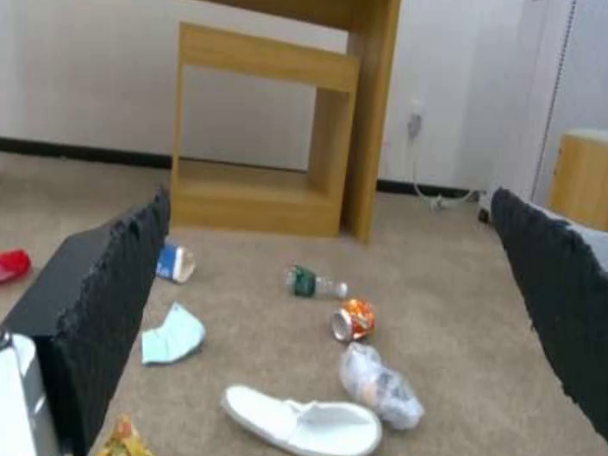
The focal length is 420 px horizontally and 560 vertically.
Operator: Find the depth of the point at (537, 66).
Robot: approximately 1.73 m
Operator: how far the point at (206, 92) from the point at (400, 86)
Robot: approximately 0.97 m
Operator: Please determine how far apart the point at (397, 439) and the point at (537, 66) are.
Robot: approximately 1.52 m
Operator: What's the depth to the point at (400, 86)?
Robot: approximately 2.11 m
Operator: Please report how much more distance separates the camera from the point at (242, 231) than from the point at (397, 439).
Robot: approximately 0.67 m
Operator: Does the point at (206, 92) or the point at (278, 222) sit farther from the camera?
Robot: the point at (206, 92)
